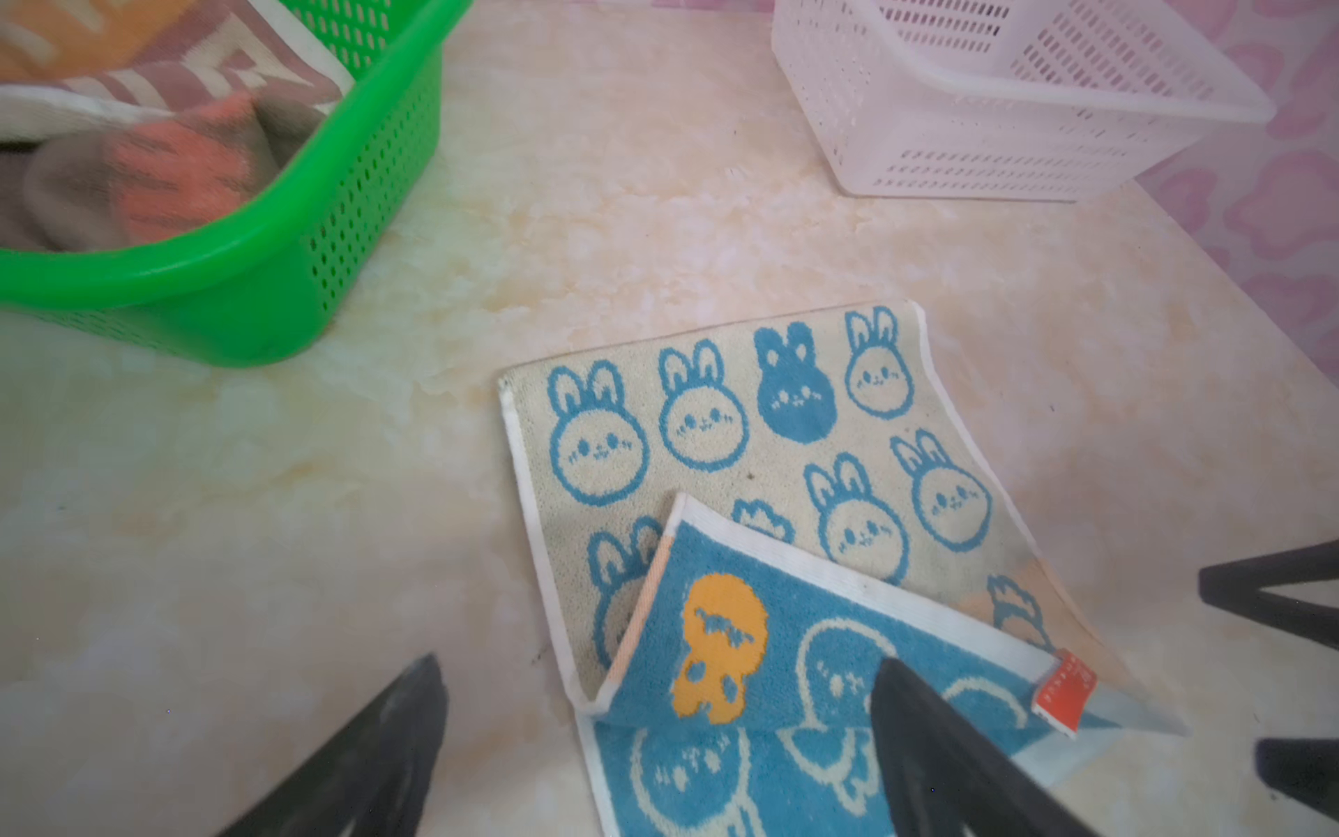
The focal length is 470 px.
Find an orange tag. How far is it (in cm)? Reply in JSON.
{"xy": [1067, 690], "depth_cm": 19.6}
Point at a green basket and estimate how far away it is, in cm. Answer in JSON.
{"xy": [155, 294], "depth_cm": 13.3}
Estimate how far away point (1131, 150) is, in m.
0.36
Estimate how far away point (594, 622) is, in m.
0.20
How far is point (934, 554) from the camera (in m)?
0.25
